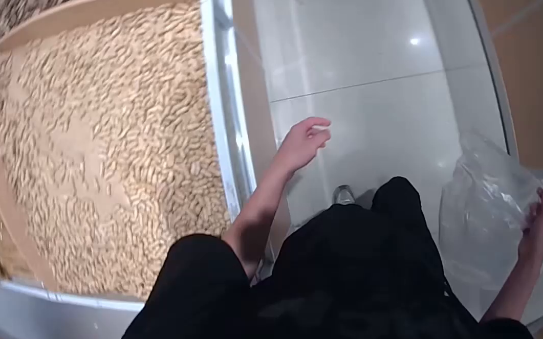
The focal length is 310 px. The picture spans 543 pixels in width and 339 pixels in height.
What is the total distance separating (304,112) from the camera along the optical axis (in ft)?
4.880

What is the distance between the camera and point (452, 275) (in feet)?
2.038

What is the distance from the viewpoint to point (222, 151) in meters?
0.664

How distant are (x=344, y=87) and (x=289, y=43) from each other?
1.155ft

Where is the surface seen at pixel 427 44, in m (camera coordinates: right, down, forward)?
(0.775, -0.621, 1.338)

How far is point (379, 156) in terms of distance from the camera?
58.16 inches

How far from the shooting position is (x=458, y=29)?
1304 mm

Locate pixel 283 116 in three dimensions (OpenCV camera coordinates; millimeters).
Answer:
(54, -248, 1456)

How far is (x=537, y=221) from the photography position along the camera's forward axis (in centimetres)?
39.4

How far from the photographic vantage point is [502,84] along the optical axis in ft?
3.936

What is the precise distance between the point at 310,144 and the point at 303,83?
3.371 ft

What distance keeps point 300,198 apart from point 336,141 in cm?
32.6

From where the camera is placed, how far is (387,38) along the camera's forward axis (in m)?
1.383

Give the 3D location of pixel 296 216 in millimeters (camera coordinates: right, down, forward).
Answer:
(113, 222, 1478)

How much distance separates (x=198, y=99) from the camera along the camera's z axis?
0.706 meters

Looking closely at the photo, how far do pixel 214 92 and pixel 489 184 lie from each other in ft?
1.887

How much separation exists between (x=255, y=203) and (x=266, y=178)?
45 mm
